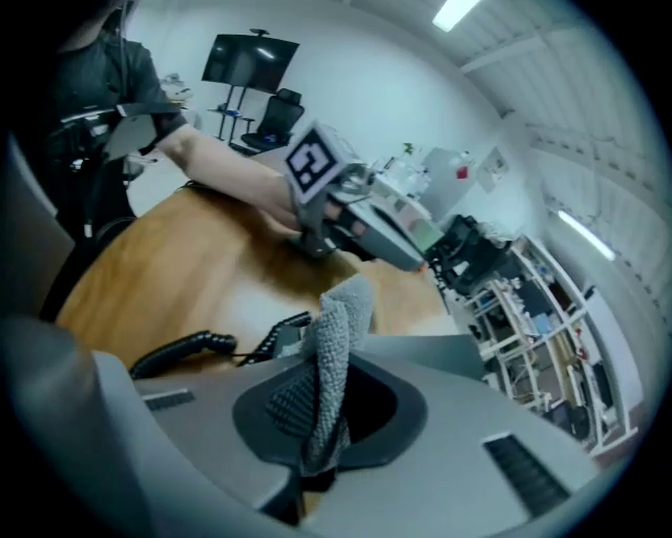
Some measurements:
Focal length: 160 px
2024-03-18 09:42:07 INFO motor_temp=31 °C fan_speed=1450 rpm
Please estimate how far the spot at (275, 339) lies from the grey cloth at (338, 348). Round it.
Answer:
Estimated: 0.06 m.
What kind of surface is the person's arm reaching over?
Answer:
A brown wooden tabletop
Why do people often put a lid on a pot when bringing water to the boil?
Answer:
A lid keeps the heat in, so the water boils sooner.
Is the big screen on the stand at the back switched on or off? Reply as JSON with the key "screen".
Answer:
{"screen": "off"}
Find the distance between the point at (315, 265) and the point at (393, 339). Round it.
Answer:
Looks like 0.15 m.
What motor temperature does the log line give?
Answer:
The log line gives a motor temperature of 31 °C.
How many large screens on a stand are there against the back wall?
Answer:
There is one large screen on a stand.
